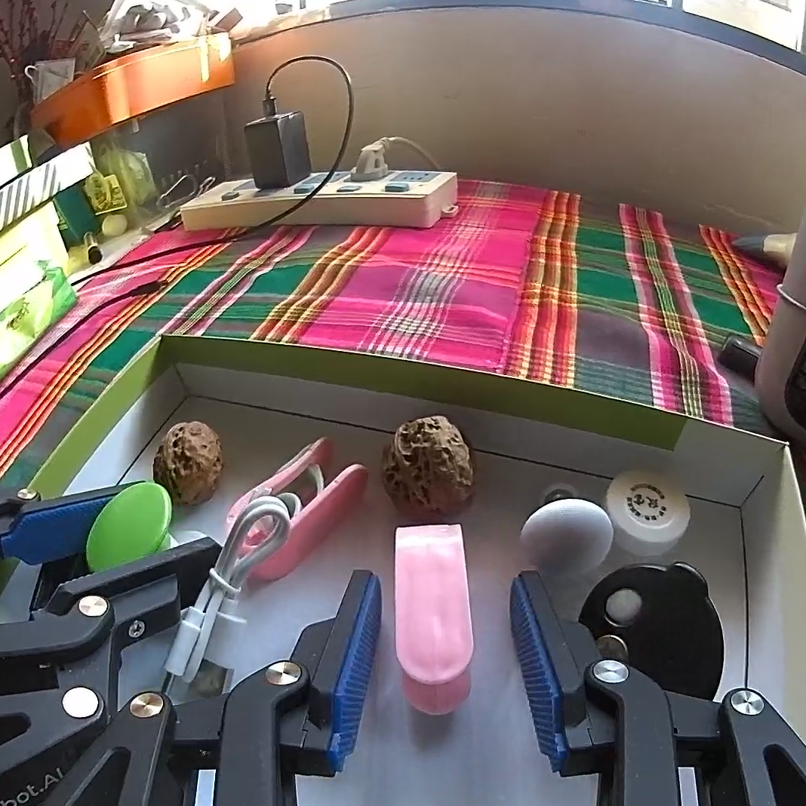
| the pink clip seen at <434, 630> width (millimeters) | 17 |
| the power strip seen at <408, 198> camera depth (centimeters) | 29 |
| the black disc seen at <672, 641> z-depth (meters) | 0.09 |
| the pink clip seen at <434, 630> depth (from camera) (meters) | 0.10 |
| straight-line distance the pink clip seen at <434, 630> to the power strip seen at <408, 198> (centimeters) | 30 |
